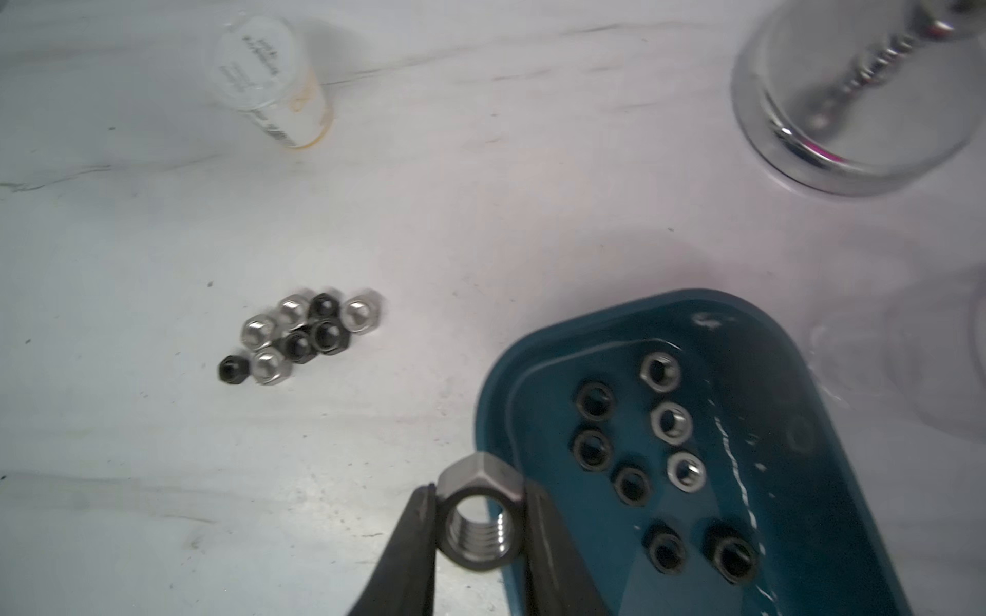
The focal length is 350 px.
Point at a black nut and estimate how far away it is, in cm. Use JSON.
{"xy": [326, 334], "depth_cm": 25.0}
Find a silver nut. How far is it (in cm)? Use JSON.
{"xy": [480, 546], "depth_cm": 8.8}
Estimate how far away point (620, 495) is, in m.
0.209
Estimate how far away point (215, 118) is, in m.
0.294
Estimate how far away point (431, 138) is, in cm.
27.5
